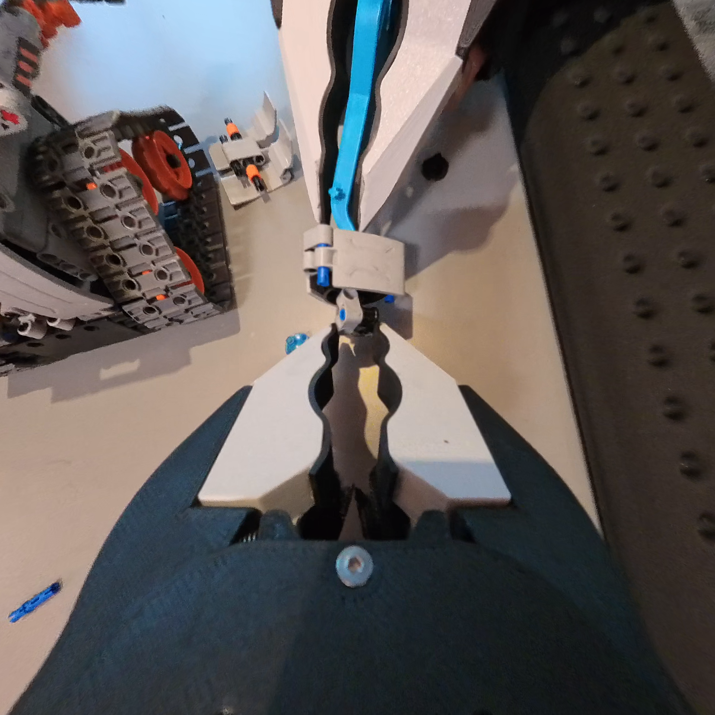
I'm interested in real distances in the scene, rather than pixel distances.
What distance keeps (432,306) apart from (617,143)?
0.400ft

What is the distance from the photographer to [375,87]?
4.11 inches

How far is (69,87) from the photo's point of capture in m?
0.248

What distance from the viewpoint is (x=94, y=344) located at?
170 millimetres

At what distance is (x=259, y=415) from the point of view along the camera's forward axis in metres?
0.083

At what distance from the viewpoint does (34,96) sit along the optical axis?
0.440ft

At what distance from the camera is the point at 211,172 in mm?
204

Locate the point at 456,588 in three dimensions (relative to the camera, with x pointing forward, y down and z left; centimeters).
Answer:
(4.7, 3.6, -1.5)

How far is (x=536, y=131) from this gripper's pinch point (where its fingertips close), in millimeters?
149

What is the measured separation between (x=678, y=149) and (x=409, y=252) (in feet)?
0.447

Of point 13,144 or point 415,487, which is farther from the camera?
point 13,144

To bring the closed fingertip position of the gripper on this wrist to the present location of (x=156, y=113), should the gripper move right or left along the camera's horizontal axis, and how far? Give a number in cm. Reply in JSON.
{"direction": "left", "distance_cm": 10.3}

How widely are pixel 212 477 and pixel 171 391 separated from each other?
5.18 inches

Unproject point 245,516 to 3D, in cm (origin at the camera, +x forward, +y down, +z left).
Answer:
(6.0, 3.2, 2.2)

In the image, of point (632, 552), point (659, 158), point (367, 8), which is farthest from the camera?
point (659, 158)

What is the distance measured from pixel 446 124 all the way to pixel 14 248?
0.234 metres

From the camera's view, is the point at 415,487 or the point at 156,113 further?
the point at 156,113

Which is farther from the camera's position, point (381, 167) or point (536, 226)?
point (536, 226)

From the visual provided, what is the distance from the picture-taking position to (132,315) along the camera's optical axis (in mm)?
148

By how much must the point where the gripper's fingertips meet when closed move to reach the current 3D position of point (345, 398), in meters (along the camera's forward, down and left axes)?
(0.009, 0.037, 0.007)

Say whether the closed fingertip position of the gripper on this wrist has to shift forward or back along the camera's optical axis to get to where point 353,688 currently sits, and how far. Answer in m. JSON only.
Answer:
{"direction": "back", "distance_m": 0.114}

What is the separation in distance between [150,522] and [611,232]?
204mm

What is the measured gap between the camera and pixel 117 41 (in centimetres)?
25.4

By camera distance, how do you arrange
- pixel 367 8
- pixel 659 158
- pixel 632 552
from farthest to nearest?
pixel 659 158
pixel 632 552
pixel 367 8

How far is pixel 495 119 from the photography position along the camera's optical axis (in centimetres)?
18.9

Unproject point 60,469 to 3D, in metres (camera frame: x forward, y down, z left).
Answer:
(0.171, 0.064, 0.170)

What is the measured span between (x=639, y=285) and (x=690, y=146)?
79 millimetres
